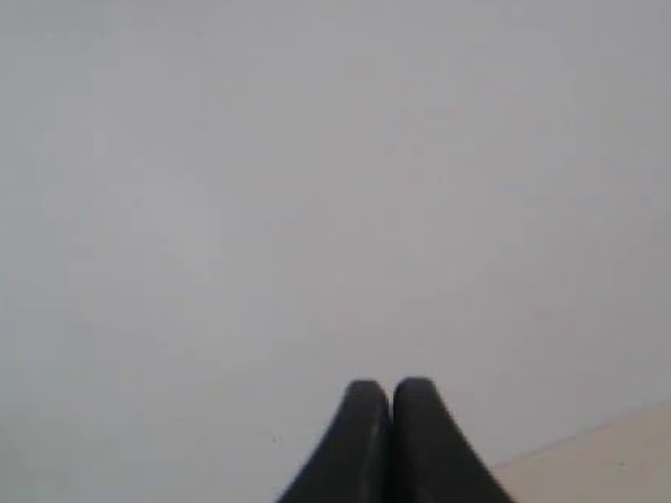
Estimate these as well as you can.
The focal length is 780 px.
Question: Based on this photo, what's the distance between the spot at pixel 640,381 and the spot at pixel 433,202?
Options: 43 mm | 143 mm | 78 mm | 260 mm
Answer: 260 mm

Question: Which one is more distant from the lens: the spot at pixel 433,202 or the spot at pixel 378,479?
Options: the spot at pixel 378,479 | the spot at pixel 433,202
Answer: the spot at pixel 433,202

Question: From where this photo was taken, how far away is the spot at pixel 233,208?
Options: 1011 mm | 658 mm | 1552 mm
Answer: 658 mm

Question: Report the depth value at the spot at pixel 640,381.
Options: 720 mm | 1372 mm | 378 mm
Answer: 720 mm

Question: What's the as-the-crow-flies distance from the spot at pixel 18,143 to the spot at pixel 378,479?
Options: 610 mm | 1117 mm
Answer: 610 mm

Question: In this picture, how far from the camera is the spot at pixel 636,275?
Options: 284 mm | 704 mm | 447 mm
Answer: 704 mm

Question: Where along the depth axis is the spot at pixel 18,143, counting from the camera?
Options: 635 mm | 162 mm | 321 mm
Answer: 635 mm

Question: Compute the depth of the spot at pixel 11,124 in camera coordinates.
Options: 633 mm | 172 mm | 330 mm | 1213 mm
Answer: 633 mm

